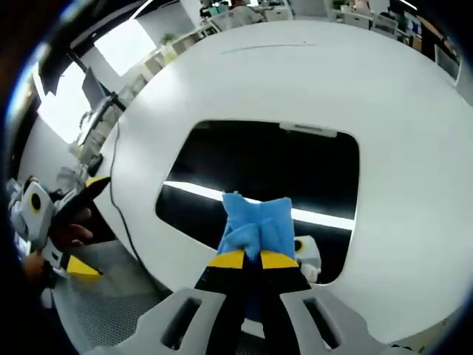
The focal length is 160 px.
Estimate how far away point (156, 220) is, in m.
0.186
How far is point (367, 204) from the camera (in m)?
0.116
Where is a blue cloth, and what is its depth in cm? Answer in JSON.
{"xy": [256, 227], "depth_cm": 10.9}
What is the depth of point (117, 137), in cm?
39.0
